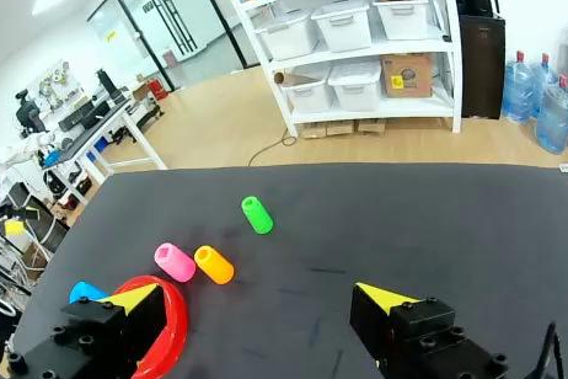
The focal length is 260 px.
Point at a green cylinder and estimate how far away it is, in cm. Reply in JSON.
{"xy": [258, 217], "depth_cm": 34.5}
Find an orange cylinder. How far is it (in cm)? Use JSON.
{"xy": [209, 260], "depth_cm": 30.4}
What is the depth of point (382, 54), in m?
1.19
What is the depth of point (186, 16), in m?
2.78
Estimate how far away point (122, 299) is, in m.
0.08
